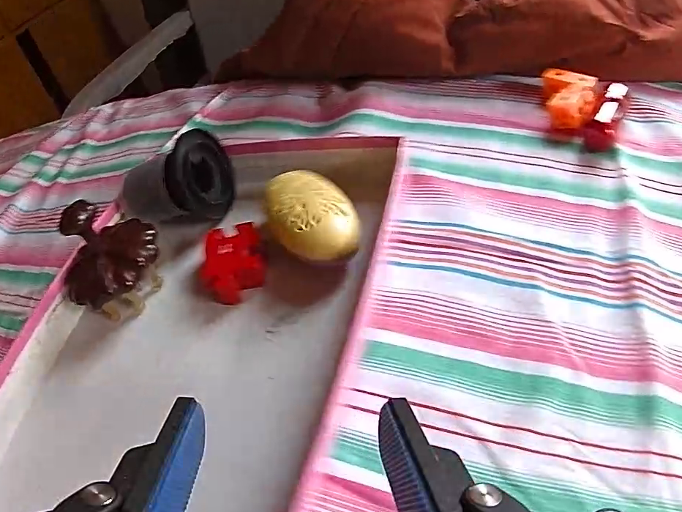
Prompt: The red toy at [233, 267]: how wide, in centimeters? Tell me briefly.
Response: It's about 3.5 centimetres across.

